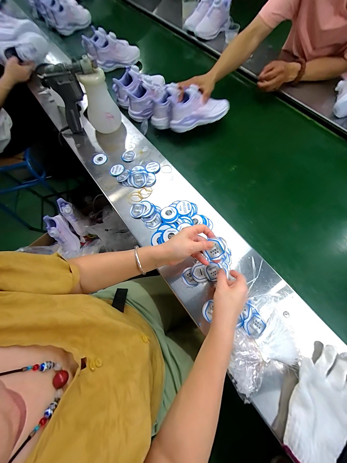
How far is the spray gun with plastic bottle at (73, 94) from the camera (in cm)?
57.3
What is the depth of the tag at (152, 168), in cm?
58.2
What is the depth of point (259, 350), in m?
0.36
